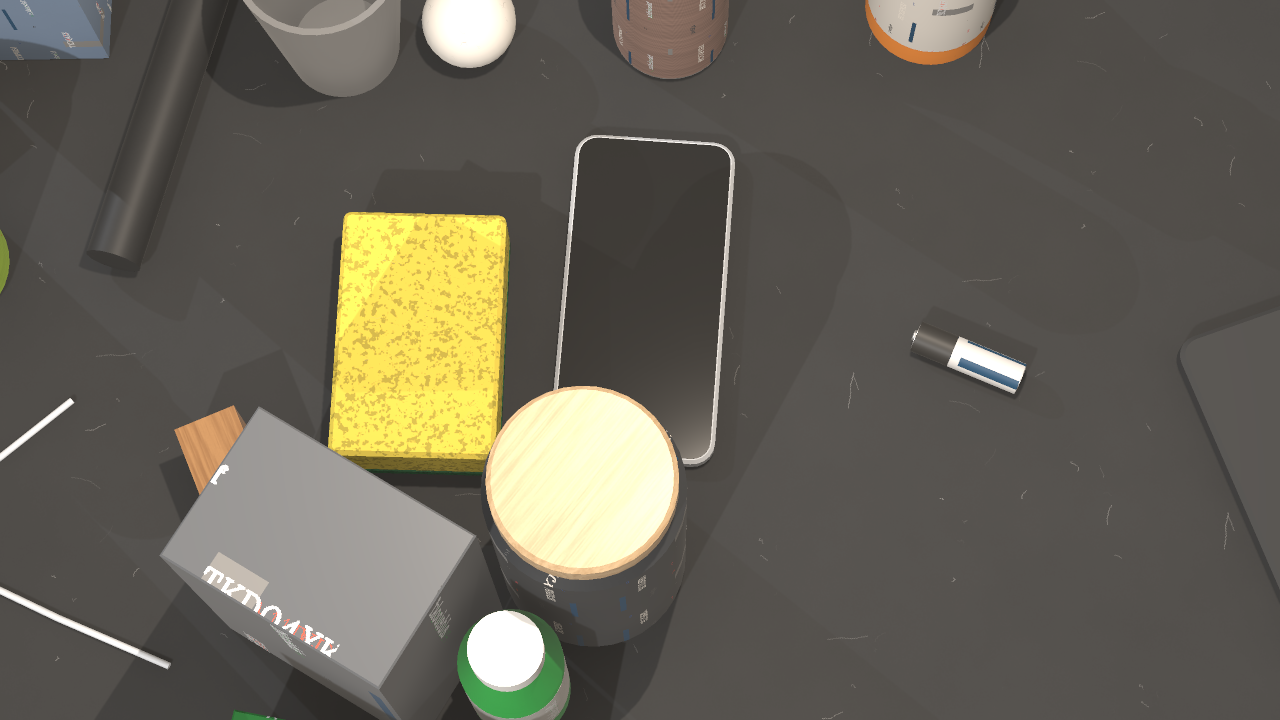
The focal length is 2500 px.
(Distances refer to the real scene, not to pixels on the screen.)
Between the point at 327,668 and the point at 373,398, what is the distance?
0.488ft

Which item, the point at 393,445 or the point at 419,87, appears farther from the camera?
the point at 419,87

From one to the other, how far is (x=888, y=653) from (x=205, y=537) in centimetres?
31.1

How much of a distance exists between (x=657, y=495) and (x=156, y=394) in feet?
0.926

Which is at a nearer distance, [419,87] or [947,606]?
[947,606]

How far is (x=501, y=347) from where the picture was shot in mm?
1093

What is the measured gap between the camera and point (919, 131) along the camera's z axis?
1.145 meters

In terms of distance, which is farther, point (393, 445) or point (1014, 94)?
point (1014, 94)

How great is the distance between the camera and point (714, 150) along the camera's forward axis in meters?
1.135

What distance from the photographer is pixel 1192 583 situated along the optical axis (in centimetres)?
108.5

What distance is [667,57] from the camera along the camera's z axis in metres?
1.125

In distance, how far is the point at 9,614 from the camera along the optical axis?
108.8cm

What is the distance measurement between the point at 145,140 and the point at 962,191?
14.54 inches

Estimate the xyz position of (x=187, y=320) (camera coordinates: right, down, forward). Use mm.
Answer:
(-203, -18, 1124)

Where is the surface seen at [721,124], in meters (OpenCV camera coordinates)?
(0.037, -0.108, 1.147)

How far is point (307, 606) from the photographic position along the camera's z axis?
0.928 m

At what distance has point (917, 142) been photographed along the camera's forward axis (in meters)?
1.143
